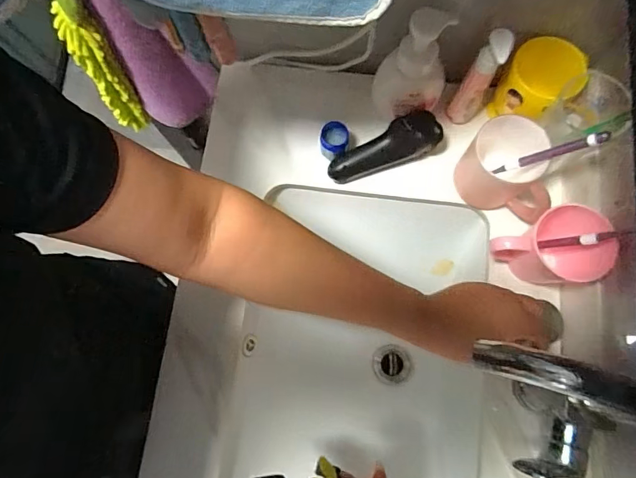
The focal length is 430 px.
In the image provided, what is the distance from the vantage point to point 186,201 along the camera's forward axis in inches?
12.50

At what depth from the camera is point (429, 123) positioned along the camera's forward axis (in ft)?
1.76

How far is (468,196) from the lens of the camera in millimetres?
545

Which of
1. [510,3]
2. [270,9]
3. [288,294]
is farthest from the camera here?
[510,3]

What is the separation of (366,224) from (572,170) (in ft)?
0.91

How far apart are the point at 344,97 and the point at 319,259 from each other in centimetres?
31.2

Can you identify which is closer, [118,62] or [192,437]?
[192,437]

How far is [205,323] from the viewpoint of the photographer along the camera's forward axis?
556 mm

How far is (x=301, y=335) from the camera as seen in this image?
0.65m

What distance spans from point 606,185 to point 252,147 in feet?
1.49

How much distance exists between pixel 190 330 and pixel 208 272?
0.21 meters

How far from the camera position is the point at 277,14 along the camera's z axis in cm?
30.7

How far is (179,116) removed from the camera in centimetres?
69.4

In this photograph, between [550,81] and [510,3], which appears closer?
[510,3]

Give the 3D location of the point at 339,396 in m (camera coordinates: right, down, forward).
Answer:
(0.033, 0.239, 0.658)

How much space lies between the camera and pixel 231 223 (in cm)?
35.2

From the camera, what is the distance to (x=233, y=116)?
615 millimetres

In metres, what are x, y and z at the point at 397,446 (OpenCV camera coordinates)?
(0.116, 0.302, 0.629)

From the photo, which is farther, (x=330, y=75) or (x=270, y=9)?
(x=330, y=75)

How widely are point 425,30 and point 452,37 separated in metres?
0.10

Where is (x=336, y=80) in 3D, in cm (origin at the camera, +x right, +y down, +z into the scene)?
(2.6, -22.7, 61.8)

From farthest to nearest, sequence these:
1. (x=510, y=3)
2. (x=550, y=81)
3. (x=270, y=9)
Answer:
(x=550, y=81) > (x=510, y=3) > (x=270, y=9)

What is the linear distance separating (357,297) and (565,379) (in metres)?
0.18
